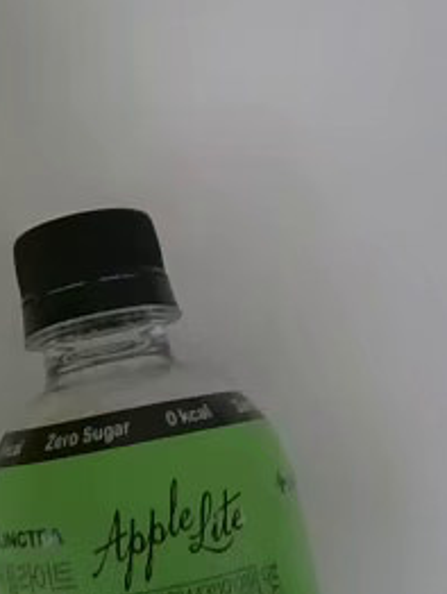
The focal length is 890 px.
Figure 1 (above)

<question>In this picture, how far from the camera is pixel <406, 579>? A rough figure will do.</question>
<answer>22 centimeters</answer>
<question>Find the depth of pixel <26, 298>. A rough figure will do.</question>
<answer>17 centimeters</answer>
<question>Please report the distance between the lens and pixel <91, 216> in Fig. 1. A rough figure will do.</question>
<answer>17 centimeters</answer>
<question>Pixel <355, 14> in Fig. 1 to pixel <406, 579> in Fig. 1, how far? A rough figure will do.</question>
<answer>14 centimeters</answer>
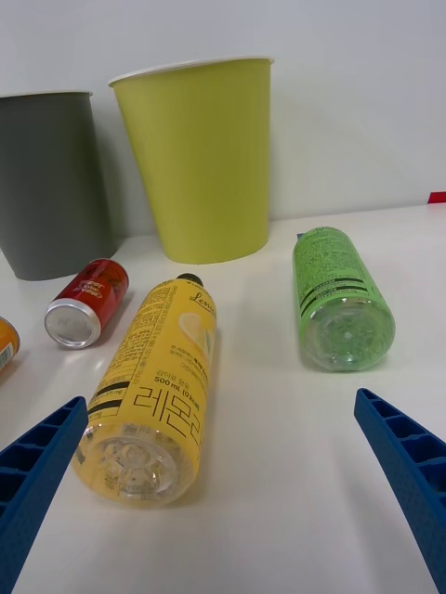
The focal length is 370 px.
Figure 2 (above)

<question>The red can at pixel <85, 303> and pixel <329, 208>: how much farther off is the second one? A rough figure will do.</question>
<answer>29 centimeters</answer>
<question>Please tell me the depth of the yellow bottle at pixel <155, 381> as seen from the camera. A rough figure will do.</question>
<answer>19 centimeters</answer>
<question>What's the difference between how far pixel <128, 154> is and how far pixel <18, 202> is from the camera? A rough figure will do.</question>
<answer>12 centimeters</answer>
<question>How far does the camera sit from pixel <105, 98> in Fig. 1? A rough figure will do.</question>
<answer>23 centimeters</answer>
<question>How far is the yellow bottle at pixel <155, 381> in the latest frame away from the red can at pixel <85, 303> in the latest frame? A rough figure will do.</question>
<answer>17 centimeters</answer>
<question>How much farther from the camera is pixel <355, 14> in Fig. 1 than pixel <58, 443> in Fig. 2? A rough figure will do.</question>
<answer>13 centimeters</answer>
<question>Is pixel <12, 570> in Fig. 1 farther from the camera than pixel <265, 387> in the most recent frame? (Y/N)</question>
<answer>N</answer>
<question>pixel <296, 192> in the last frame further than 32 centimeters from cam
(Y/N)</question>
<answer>Y</answer>
